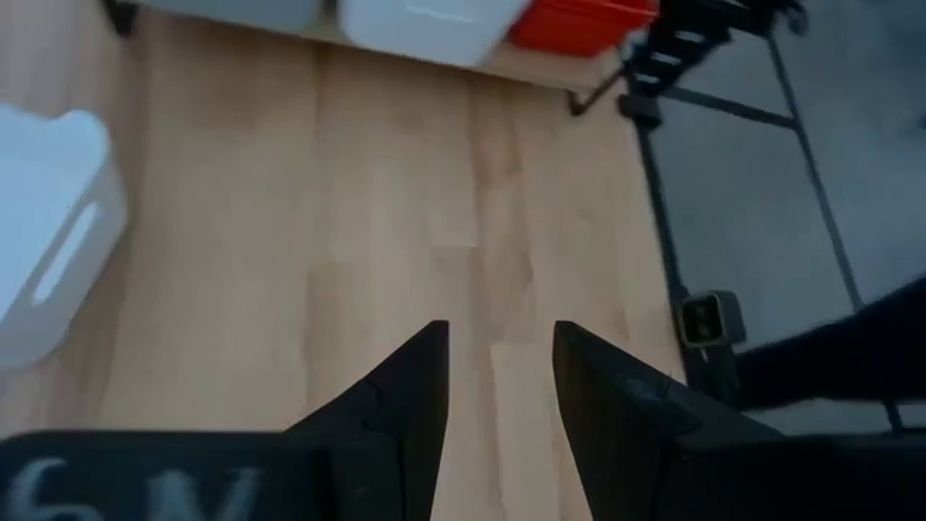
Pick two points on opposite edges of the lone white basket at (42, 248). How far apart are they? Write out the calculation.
Real size: about 12.9 cm
Edges: (63, 115), (63, 339)
Size in the image = 339 - 115 = 224 px
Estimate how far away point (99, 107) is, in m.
0.321
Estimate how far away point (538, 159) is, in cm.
45.0
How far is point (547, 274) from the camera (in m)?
0.415
